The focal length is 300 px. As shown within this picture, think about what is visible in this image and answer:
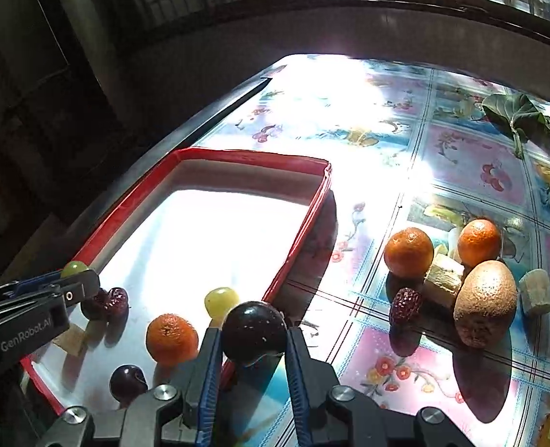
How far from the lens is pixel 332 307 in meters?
0.200

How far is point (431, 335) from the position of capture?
0.556ft

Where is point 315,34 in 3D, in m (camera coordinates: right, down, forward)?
(0.202, -0.878, 1.173)

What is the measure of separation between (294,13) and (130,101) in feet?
3.867

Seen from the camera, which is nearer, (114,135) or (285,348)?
(285,348)

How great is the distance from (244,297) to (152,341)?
76mm

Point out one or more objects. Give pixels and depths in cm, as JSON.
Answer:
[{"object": "speckled brown kiwi", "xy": [486, 304], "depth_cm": 13.5}, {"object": "fruit-printed tablecloth", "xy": [474, 175], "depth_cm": 26.8}, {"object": "round dark plum", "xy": [254, 338], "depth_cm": 11.1}]

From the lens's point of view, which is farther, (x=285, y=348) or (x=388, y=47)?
(x=388, y=47)

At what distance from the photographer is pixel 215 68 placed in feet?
4.910

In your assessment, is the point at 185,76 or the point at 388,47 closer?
the point at 388,47

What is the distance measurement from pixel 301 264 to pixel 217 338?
0.134m

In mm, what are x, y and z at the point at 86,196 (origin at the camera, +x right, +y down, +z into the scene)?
(-1089, -192, 1498)

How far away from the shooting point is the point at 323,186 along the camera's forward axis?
0.246 meters

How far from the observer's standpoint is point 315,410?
6.6 centimetres

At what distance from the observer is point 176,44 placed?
148.1 centimetres

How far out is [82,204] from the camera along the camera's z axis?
1.522 m

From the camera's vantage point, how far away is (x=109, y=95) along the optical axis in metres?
1.528

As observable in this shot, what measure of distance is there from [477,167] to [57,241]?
1.739ft
